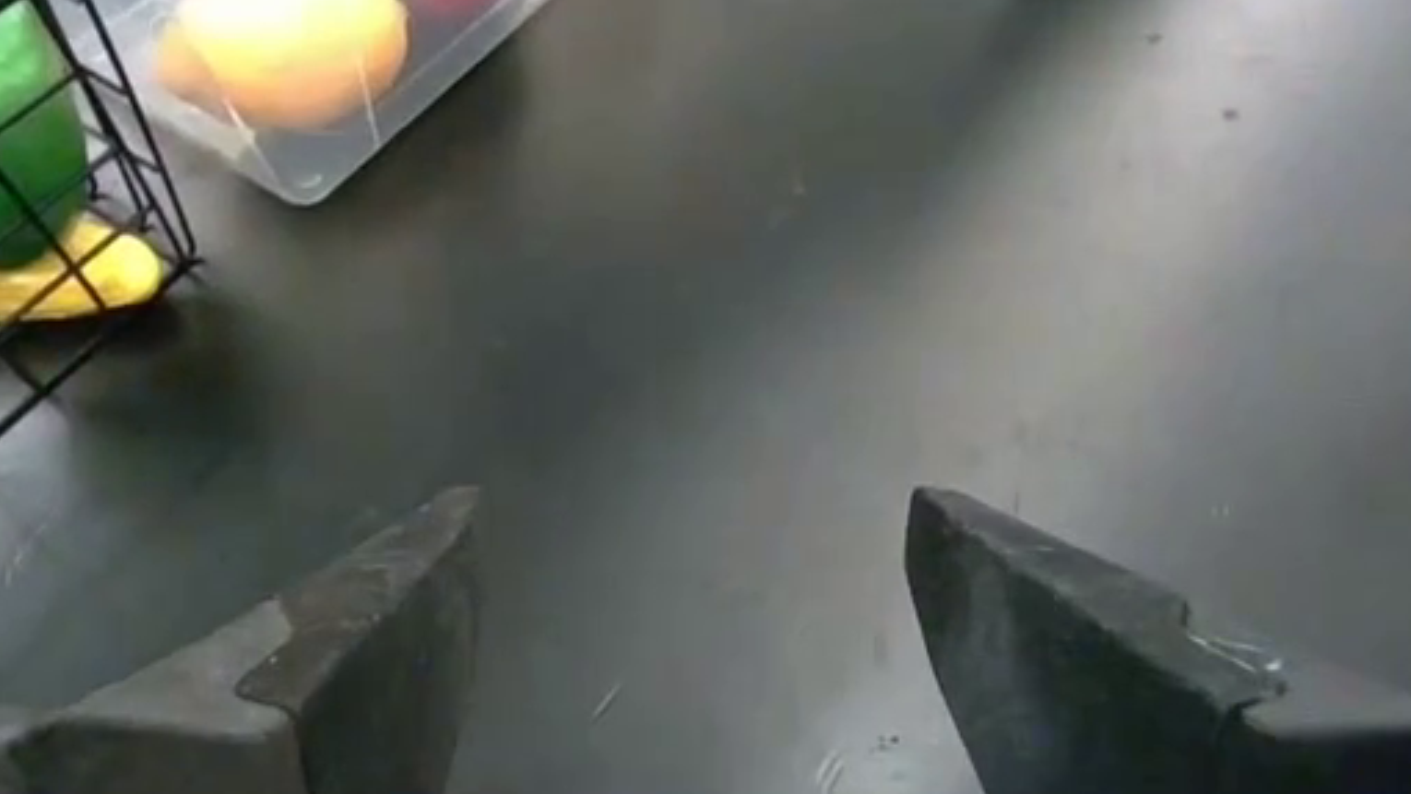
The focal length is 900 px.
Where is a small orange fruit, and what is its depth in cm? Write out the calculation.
Pixel: (283, 42)
Endpoints: (159, 37), (408, 37)
Size in the image = 408 - 159 = 249 px
True size: about 7.3 cm
Distance from the camera = focal length * true size / size in the image = 900 * 7.3 / 249 = 26.4 cm
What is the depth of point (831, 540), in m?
0.24
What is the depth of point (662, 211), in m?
0.30
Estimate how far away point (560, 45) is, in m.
0.34
